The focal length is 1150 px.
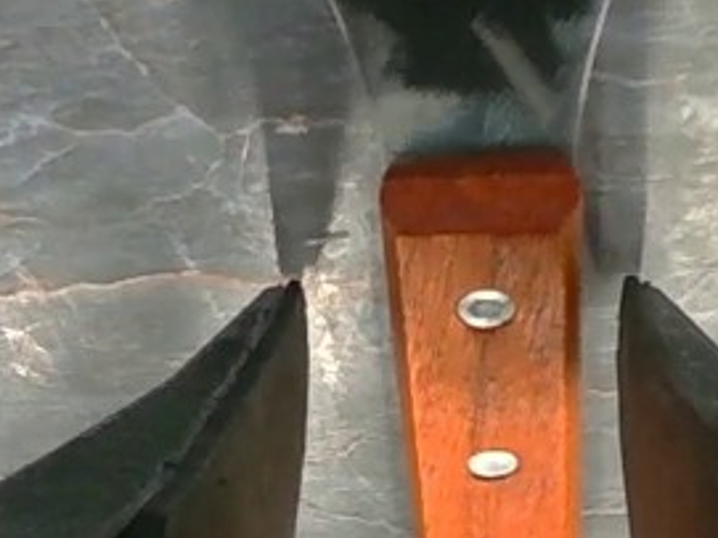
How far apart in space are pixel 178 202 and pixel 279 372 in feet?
0.10

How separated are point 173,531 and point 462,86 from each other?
62 mm

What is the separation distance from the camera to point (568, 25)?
11.9 centimetres

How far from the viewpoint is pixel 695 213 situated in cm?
14.0

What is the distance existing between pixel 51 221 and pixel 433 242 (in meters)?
0.05

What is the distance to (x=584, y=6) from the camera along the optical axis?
0.12m

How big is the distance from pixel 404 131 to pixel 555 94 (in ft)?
0.06

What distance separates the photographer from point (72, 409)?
182 mm

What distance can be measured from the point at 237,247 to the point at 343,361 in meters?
0.03

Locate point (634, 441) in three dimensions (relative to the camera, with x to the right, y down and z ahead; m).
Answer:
(0.032, 0.020, 0.133)

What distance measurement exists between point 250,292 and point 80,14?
1.89 inches

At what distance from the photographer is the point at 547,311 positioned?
0.13 m

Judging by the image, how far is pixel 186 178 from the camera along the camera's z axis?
0.14 m

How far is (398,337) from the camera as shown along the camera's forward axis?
0.458 ft

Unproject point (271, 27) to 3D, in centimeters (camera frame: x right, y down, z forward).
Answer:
(-0.9, -2.6, 12.3)

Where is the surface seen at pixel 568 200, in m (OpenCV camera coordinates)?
(0.024, -0.008, 0.127)

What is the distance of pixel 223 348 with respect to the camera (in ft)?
0.41

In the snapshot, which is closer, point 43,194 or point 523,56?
point 523,56

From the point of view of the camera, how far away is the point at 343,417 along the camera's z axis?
17.9 cm
